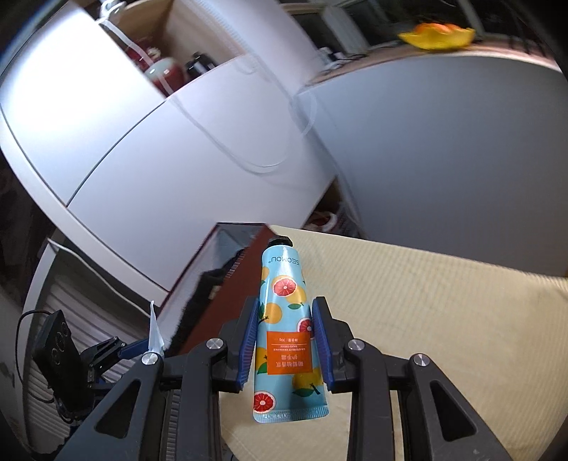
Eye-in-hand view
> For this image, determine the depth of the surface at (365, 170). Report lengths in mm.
Roughly 642 millimeters from the viewpoint.
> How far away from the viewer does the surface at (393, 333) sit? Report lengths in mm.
Its depth is about 226 millimeters.
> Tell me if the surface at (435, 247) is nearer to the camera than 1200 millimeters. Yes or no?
Yes
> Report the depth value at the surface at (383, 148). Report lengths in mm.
The surface at (383, 148) sits about 532 millimeters away.
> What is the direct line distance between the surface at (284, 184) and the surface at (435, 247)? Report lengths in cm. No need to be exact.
About 62 centimeters.
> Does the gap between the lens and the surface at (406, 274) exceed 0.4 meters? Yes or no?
No
